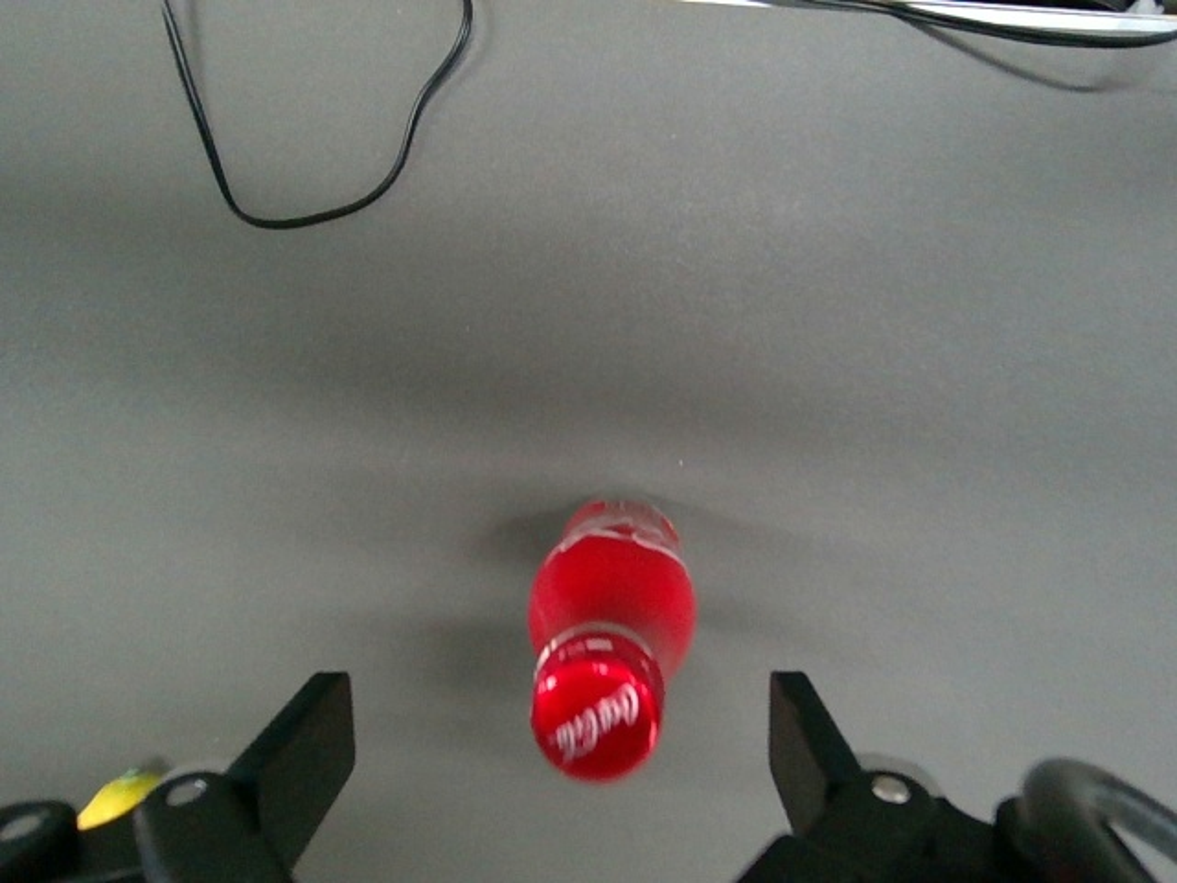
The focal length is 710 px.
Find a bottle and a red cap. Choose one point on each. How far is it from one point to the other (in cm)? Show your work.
Bottle: at (611, 615), depth: about 16.8 cm
Red cap: at (598, 681), depth: about 13.8 cm
Difference in the image plane: about 0.6 cm
Depth difference = 16.8 - 13.8 = 3.0 cm
Straight-line distance = sqrt(difference in the image plane^2 + depth difference^2) = sqrt(0.6^2 + 3.0^2) = 3.1 cm
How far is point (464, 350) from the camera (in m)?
0.321
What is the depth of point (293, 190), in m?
0.322
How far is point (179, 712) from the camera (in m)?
0.334
